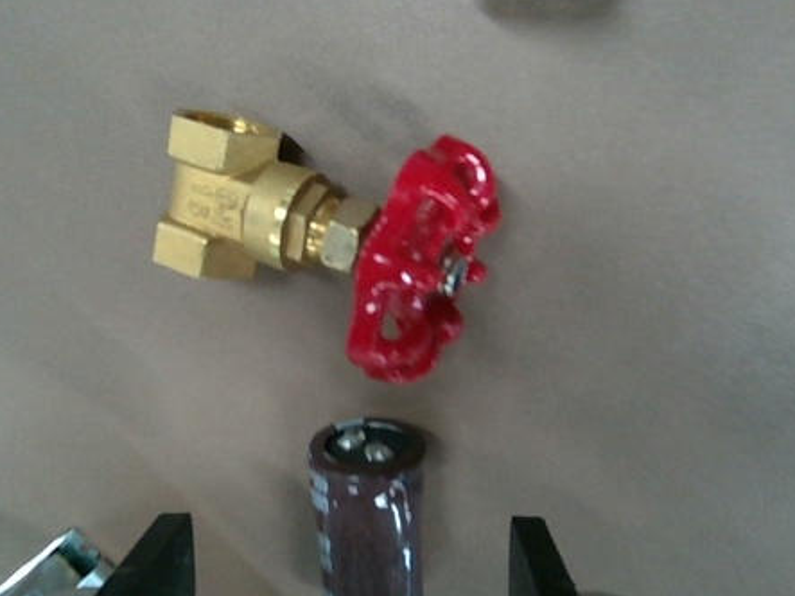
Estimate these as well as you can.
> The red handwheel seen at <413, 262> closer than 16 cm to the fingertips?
yes
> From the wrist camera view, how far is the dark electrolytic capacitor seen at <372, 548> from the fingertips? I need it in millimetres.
7
